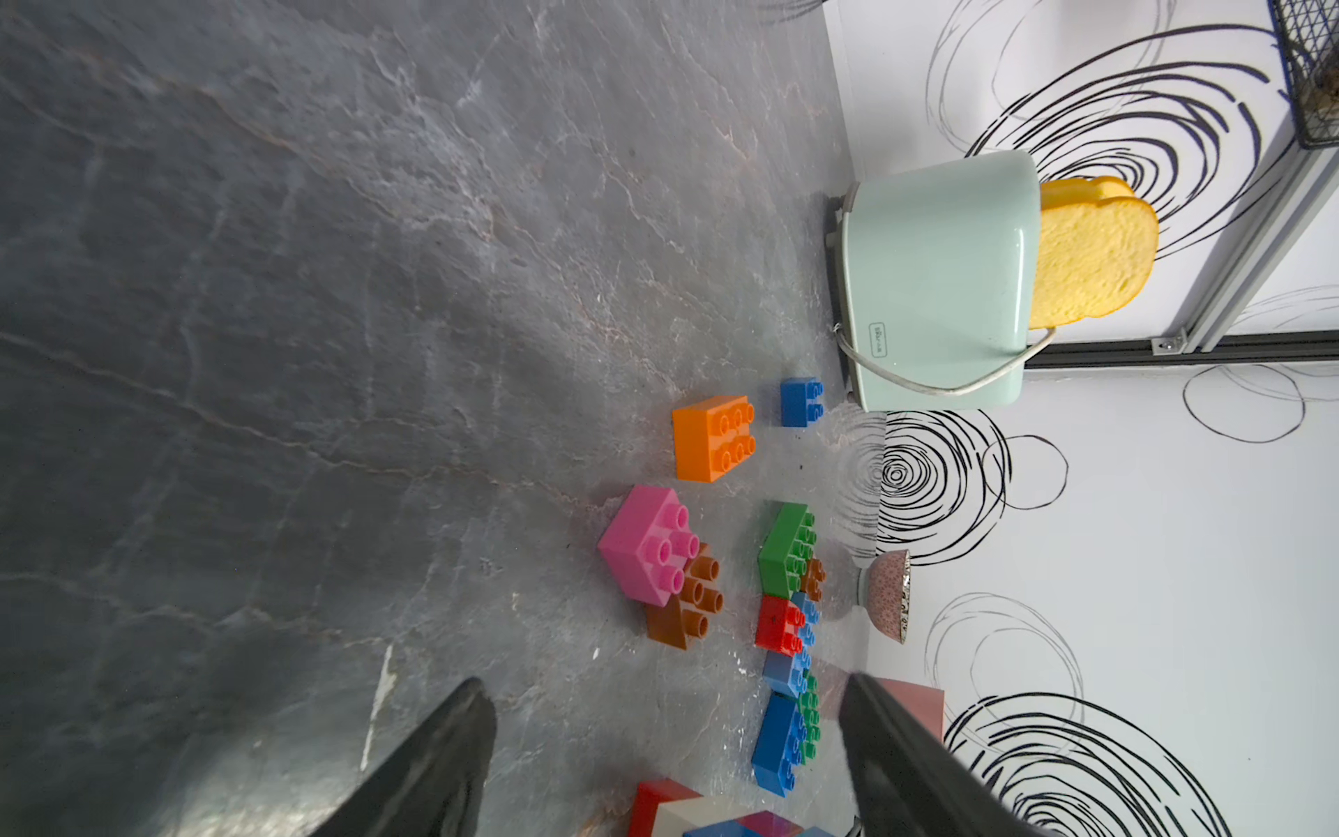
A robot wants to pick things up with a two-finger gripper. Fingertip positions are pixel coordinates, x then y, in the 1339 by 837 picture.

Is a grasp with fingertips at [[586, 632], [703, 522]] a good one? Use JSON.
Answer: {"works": true}

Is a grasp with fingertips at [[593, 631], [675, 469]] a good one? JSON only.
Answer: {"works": true}

